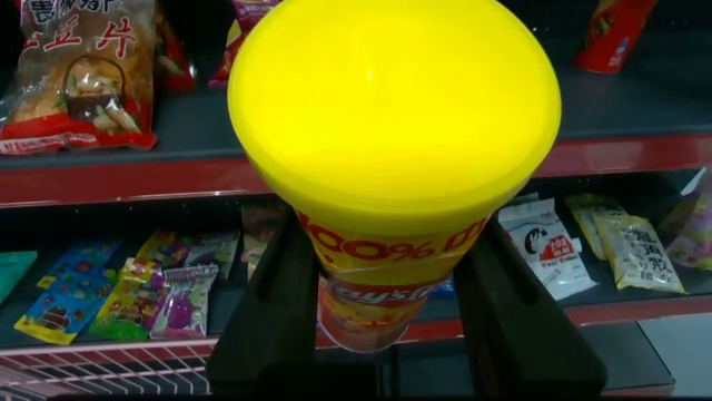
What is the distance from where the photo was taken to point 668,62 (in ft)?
1.79

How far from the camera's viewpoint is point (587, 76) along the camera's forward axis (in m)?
0.52

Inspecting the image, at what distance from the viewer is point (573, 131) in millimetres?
407

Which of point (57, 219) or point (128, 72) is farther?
point (57, 219)

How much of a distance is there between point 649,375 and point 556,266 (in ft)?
2.12

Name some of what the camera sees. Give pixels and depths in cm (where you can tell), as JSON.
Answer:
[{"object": "shelved can", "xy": [619, 35], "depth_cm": 49.1}, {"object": "yellow lid", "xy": [389, 124]}]

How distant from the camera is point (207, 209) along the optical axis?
0.89m

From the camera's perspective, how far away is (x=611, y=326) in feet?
3.71

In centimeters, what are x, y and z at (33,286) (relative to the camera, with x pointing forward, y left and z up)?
(79.3, 72.2, -17.1)

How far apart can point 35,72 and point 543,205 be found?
910mm

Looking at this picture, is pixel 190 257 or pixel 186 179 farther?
pixel 190 257

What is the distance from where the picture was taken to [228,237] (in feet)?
2.73

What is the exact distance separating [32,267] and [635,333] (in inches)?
66.10

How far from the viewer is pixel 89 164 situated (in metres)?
0.39

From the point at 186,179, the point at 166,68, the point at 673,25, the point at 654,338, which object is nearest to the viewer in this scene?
the point at 186,179

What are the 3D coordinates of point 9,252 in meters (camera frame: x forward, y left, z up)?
(0.835, 0.818, -0.098)

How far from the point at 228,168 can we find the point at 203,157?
0.03 m

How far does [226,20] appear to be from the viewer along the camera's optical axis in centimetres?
55.9
